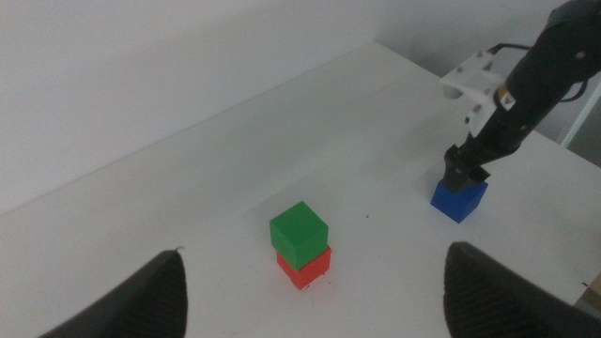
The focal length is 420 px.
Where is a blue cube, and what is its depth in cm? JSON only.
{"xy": [455, 205], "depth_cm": 60.4}
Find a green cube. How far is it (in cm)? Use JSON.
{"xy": [299, 229], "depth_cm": 49.0}
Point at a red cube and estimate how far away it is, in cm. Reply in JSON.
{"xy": [315, 268], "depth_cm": 54.0}
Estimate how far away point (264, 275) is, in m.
0.57
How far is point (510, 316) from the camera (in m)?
0.09
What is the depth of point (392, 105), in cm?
81.9
